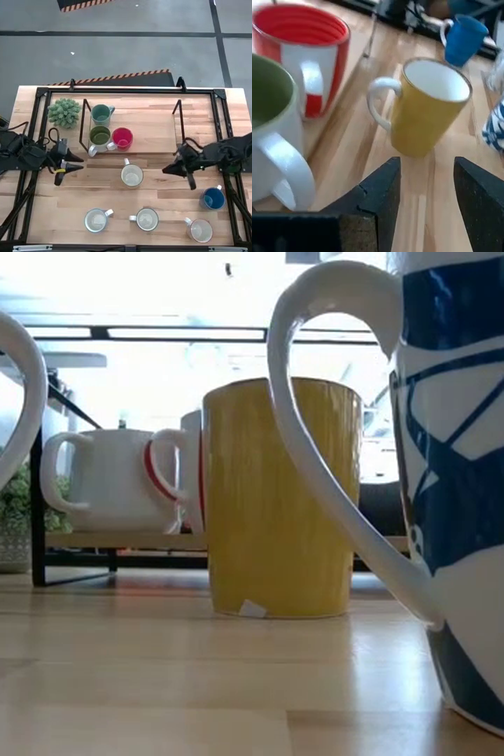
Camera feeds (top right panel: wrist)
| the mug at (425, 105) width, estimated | 10 cm |
